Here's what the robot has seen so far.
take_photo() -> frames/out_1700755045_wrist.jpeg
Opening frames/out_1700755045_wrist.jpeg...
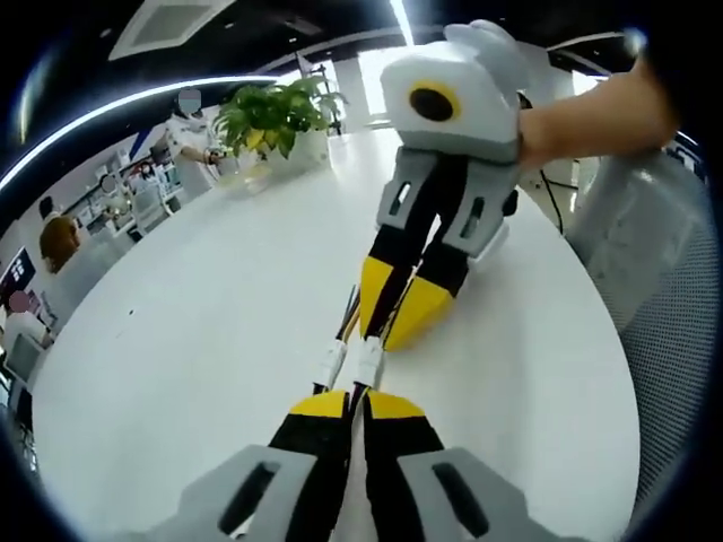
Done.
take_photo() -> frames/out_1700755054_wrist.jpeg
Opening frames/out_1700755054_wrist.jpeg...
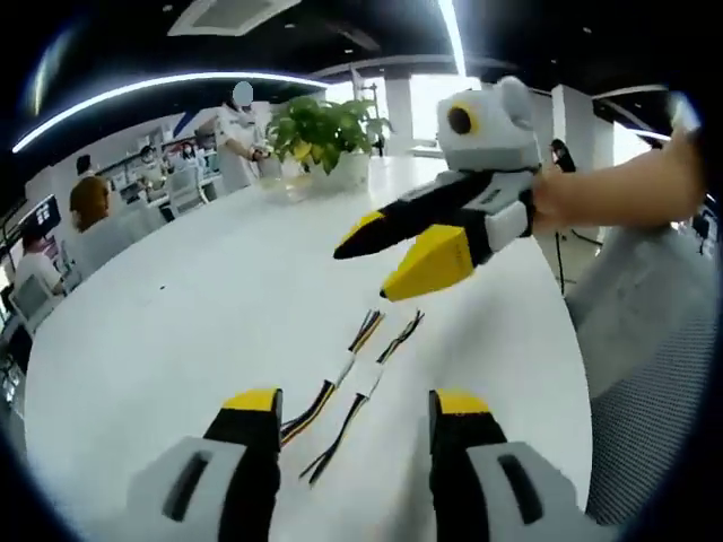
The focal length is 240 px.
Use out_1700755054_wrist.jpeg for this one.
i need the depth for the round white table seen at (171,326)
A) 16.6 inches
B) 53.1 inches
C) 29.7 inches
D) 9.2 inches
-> D) 9.2 inches
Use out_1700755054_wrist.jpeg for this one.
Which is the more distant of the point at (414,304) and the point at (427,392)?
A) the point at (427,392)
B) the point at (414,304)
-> B) the point at (414,304)
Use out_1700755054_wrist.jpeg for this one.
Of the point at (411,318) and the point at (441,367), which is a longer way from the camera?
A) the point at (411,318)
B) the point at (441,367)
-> A) the point at (411,318)
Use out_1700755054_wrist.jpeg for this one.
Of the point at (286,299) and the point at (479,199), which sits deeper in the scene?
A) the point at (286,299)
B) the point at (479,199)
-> A) the point at (286,299)
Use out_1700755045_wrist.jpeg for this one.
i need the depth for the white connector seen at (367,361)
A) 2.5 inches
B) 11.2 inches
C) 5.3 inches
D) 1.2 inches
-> C) 5.3 inches
